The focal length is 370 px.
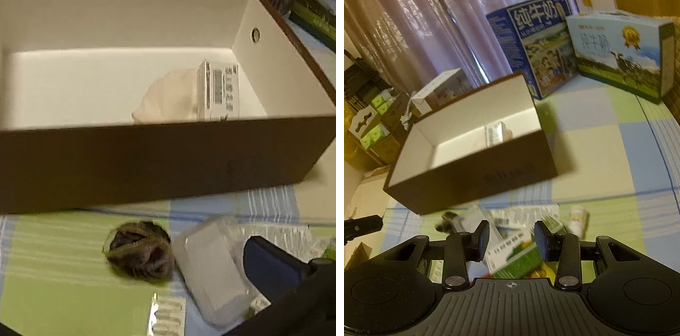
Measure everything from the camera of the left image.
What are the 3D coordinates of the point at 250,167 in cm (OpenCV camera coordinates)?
(8.0, 0.0, 35.8)

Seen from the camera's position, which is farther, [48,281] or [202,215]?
[202,215]

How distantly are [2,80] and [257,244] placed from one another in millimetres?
390

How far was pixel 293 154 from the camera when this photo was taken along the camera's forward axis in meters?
0.36

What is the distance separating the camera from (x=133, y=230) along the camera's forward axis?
0.983ft

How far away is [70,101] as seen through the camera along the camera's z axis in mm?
422

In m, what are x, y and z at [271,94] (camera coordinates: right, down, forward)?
(0.133, -0.091, 0.462)

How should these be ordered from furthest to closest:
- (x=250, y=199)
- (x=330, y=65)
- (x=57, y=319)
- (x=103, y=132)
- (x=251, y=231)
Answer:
1. (x=330, y=65)
2. (x=250, y=199)
3. (x=251, y=231)
4. (x=57, y=319)
5. (x=103, y=132)

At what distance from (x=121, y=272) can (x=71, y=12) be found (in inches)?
12.40

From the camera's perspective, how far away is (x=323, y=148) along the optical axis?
1.200 feet

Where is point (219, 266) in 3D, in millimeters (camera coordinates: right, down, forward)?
(48, 88, 328)

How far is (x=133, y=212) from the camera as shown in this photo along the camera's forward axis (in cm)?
36.1

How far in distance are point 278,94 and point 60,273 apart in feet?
1.07

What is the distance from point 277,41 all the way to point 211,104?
0.14 meters

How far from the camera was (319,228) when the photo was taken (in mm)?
393

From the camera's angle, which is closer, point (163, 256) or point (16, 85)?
point (163, 256)

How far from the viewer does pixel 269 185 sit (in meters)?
0.41

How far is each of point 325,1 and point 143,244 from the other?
1.807 feet

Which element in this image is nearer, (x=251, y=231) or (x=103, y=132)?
(x=103, y=132)

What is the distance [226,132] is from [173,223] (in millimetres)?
113

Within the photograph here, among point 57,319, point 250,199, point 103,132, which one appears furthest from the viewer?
point 250,199

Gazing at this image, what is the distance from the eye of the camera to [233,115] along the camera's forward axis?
0.39 m

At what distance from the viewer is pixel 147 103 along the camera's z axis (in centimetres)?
40.8
